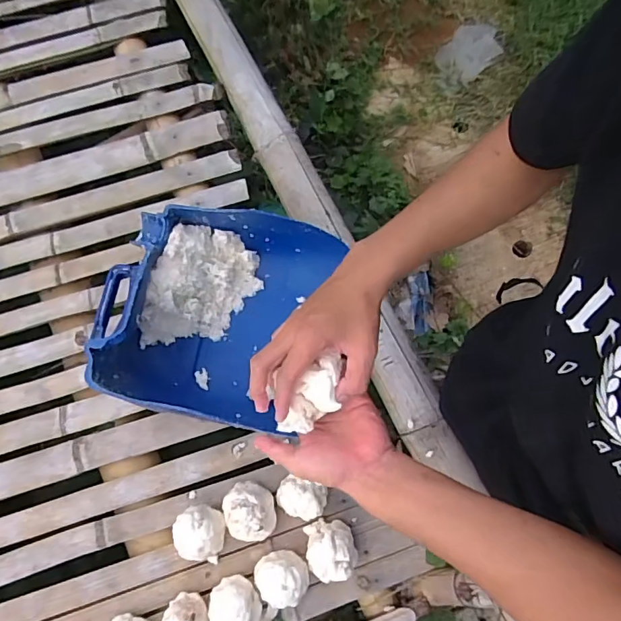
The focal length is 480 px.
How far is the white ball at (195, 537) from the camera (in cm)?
65.7
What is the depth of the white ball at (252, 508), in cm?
66.3
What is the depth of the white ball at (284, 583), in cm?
63.7
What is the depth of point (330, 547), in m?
0.623
